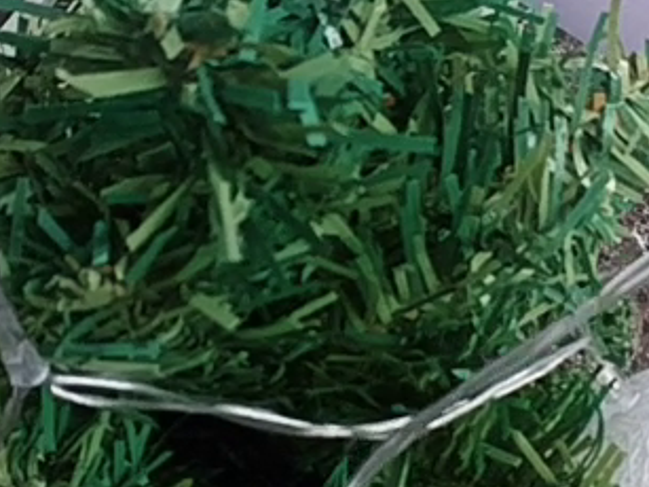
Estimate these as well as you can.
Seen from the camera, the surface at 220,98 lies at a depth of 0.073 m.
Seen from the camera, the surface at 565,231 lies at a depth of 0.109 m.
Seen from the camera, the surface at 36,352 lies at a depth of 0.087 m.
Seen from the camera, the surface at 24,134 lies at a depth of 0.094 m.
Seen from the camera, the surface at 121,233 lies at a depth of 0.083 m.
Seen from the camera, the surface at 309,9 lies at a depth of 0.082 m.
